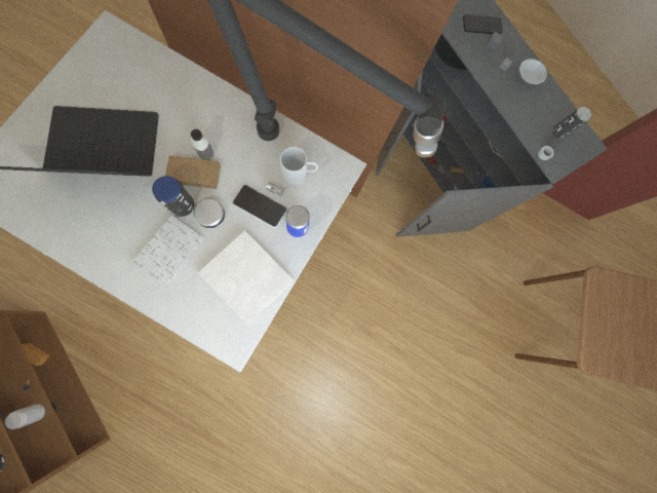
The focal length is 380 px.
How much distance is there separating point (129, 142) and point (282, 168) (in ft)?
1.570

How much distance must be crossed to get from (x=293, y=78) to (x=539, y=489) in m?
2.132

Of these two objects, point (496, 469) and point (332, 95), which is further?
point (496, 469)

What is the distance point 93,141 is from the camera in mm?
1135

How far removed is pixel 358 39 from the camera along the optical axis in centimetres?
101.1

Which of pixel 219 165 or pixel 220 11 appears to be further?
pixel 219 165

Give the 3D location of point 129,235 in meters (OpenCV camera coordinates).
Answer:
(-0.579, -0.031, 1.103)

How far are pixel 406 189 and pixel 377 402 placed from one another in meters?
1.090

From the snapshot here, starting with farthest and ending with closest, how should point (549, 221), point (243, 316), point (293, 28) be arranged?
point (549, 221), point (243, 316), point (293, 28)

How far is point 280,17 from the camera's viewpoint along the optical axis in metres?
0.703

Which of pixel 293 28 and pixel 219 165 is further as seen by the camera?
pixel 219 165

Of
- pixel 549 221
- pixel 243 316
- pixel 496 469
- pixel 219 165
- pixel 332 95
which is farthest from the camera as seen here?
pixel 549 221

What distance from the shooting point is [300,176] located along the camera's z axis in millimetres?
1126

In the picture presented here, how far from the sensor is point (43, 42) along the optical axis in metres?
2.011

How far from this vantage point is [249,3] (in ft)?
2.258

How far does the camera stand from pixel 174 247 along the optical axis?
1.097m

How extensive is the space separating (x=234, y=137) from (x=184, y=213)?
11.48 inches

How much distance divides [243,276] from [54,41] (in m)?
1.929

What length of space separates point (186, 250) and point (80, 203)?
341 millimetres

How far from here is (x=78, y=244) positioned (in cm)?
108.5

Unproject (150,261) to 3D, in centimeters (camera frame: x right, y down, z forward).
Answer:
(-50.9, 4.3, 108.3)

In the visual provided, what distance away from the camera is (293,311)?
185.8 centimetres

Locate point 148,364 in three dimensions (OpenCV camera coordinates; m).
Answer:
(-0.833, 0.543, 1.751)
